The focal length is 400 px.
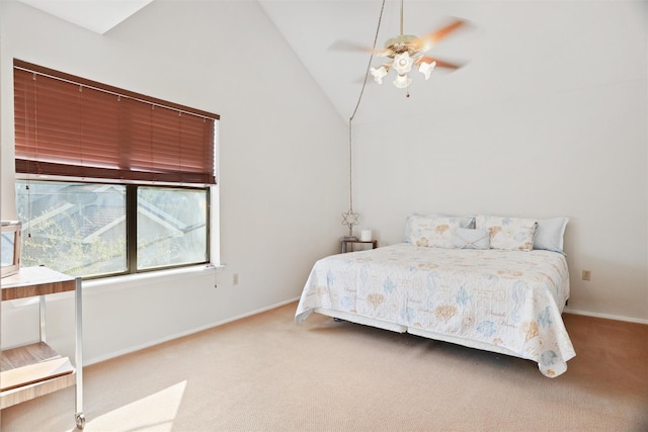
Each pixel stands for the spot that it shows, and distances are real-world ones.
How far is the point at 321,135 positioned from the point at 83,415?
3.67m

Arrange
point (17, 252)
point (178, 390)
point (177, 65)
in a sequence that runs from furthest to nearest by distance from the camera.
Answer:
1. point (177, 65)
2. point (178, 390)
3. point (17, 252)

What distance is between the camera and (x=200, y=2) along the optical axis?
3363 mm

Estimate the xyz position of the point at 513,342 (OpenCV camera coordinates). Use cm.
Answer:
(120, 80, 252)

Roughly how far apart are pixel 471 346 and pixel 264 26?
348 cm

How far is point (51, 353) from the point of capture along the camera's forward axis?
7.06 ft

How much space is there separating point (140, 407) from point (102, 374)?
21.8 inches

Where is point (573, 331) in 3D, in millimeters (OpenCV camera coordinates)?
(2162, 1000, 3447)

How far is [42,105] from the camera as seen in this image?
248cm

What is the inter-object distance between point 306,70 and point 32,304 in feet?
11.4

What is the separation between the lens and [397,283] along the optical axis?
3.03 meters

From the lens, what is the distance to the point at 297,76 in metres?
4.45

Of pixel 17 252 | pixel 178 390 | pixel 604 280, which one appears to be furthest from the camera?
pixel 604 280

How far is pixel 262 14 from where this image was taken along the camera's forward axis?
3990 millimetres

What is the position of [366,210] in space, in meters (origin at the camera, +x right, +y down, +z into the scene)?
(0.56, -0.07, 5.33)

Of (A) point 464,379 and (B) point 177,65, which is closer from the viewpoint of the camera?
(A) point 464,379

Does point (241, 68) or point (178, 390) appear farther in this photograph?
point (241, 68)

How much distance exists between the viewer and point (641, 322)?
3.69 m

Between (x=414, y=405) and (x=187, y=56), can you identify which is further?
(x=187, y=56)

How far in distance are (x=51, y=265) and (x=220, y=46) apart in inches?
88.1

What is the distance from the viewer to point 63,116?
257cm

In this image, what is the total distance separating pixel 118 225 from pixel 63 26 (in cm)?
136

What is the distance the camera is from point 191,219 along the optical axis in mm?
3502
